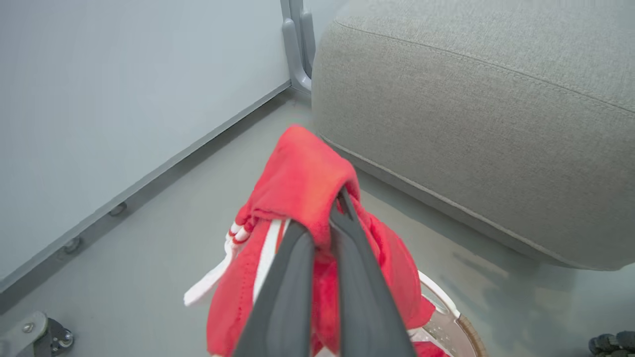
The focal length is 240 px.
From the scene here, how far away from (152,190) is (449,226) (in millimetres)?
690

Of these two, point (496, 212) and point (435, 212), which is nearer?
point (496, 212)

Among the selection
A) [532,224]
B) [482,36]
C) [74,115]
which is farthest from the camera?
[74,115]

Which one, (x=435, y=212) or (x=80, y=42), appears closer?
(x=80, y=42)

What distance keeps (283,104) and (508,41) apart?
599 millimetres

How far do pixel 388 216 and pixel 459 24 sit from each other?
1.163 ft

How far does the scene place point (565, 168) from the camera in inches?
10.27

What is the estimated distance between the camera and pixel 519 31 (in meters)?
0.273

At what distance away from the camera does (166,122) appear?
19.33 inches

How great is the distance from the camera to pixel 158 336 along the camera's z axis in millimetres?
390

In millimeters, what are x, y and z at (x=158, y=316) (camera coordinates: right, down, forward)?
(-284, 261, 409)

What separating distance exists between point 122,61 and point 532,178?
0.626 metres

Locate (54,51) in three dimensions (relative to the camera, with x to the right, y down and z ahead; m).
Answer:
(-0.371, -0.167, 0.312)

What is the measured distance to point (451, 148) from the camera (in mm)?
330

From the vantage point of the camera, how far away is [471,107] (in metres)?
0.289

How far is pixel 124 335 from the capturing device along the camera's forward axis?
390 mm

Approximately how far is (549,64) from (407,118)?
161 mm

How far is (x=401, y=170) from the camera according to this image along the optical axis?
41.7 centimetres

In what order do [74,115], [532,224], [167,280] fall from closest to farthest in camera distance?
[532,224] < [74,115] < [167,280]

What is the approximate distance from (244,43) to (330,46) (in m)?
0.271

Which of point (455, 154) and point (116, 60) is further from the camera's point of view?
point (116, 60)

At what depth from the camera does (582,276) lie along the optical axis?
16.31 inches

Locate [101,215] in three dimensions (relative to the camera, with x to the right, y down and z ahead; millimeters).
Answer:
(-441, 93, 470)
